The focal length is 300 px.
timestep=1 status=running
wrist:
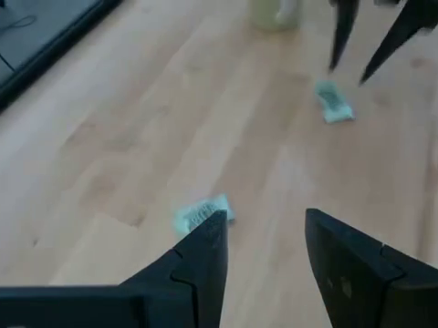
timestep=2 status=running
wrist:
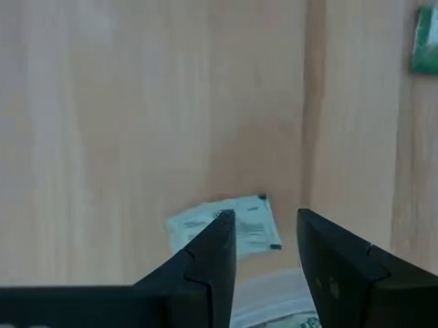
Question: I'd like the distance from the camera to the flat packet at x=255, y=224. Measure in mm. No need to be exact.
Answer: 147 mm.

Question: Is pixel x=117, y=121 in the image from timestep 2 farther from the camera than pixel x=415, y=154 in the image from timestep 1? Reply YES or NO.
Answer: NO.

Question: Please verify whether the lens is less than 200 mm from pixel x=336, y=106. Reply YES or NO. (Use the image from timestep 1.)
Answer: NO.

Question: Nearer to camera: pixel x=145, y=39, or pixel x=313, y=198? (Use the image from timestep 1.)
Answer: Pixel x=313, y=198.

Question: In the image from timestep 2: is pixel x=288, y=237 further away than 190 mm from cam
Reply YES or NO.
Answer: NO.

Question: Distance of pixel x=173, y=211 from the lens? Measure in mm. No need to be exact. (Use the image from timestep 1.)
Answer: 281 mm.

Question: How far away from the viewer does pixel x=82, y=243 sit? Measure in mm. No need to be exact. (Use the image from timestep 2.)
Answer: 157 mm.

